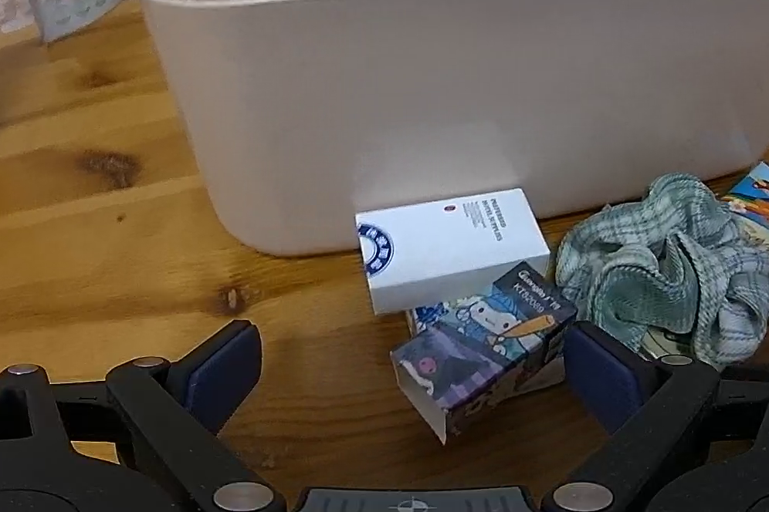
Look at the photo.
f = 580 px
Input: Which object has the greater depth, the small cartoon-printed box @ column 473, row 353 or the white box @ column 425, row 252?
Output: The white box.
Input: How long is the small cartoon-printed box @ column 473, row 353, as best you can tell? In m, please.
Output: 0.053 meters.
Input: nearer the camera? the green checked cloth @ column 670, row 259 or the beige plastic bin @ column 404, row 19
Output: The beige plastic bin.
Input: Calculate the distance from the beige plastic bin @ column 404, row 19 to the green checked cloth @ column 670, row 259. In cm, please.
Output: 10.7 centimeters.
